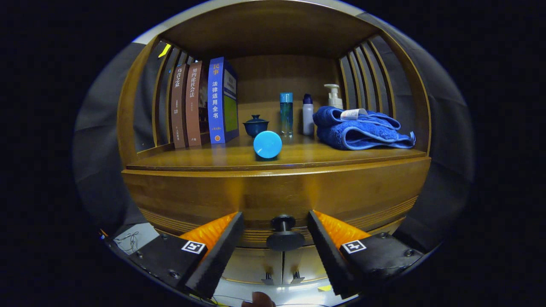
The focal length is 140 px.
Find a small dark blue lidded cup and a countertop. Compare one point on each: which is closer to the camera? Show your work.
Small dark blue lidded cup: pixel (256, 125), depth ≈ 34.9 cm
Countertop: pixel (192, 157), depth ≈ 17.5 cm
Depths: 17.5 < 34.9
Closer to the camera: countertop
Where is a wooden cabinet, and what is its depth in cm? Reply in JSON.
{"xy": [273, 192], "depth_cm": 12.9}
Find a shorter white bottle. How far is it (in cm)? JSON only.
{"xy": [308, 115], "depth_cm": 36.5}
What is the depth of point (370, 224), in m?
0.150
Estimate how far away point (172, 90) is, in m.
0.233
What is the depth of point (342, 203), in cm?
13.7
